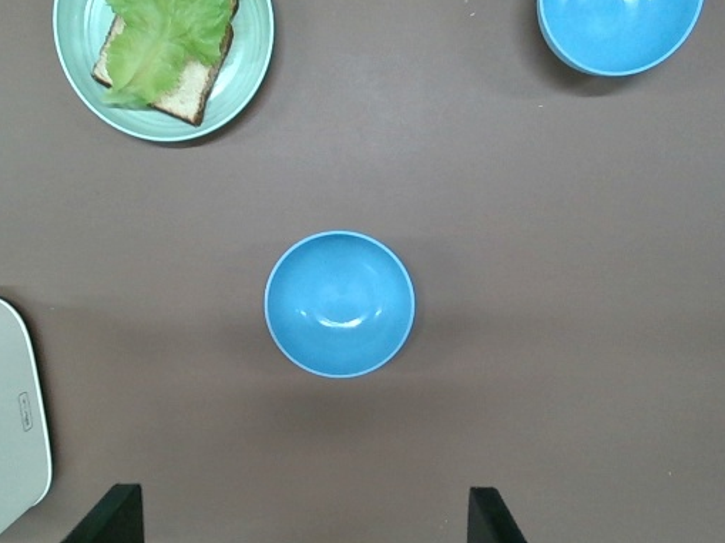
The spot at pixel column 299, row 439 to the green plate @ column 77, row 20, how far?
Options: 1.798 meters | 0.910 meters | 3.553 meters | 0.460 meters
0.460 meters
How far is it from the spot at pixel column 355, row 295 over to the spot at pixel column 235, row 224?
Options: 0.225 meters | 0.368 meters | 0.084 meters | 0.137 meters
0.137 meters
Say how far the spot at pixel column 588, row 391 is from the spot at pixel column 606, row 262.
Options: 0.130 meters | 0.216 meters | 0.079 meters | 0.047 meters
0.130 meters
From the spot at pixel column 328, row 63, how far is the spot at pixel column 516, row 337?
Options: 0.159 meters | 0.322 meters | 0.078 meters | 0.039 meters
0.322 meters
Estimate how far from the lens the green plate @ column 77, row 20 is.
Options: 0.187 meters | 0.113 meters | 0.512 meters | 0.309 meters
0.512 meters
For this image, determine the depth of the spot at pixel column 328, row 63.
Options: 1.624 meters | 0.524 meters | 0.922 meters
0.524 meters
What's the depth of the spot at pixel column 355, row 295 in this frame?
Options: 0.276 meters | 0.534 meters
0.534 meters
